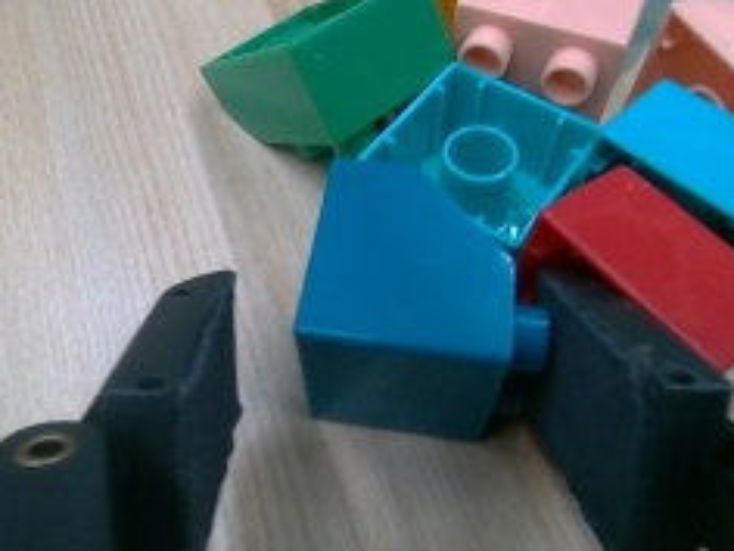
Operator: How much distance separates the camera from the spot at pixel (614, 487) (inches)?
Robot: 2.9
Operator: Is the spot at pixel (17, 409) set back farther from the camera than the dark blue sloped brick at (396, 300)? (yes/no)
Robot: yes
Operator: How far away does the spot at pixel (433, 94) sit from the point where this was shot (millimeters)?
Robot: 124
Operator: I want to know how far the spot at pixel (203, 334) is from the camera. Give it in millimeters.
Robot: 78
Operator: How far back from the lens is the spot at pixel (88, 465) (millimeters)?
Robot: 59
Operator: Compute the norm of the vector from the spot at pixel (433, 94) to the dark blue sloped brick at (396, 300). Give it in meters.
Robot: 0.055
